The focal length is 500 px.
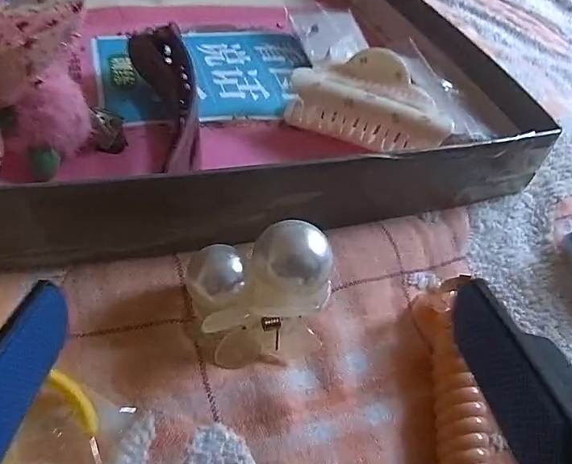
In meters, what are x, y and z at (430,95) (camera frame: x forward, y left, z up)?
(0.235, -0.073, 0.067)

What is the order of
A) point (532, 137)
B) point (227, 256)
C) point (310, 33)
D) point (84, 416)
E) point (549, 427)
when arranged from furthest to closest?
point (310, 33) → point (532, 137) → point (227, 256) → point (84, 416) → point (549, 427)

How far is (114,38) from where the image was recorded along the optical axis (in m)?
0.25

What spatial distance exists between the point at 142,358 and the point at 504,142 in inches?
6.36

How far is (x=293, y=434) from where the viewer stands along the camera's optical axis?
140mm

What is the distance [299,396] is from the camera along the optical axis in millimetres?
148

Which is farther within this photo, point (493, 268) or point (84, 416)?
point (493, 268)

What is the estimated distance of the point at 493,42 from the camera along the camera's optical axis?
36.9 centimetres

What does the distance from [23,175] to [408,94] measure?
169 mm

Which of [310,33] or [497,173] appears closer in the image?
[497,173]

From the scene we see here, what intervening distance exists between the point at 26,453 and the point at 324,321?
10.2 centimetres

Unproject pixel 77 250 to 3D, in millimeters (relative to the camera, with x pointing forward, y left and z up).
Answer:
(147, 65, -7)

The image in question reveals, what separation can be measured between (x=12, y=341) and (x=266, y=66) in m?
0.21

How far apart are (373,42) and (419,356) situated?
0.728 ft

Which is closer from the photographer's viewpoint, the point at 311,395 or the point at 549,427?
the point at 549,427

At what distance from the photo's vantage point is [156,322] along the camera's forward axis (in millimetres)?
150

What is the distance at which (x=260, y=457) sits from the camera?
5.23 inches

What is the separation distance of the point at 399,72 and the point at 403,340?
4.87 inches

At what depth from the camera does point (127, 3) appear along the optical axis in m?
0.27

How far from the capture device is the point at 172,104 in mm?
207

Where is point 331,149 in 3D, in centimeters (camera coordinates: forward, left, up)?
(22.1, -2.1, 3.7)

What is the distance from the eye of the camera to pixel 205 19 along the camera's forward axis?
282mm

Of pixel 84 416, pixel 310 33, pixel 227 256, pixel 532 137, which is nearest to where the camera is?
pixel 84 416
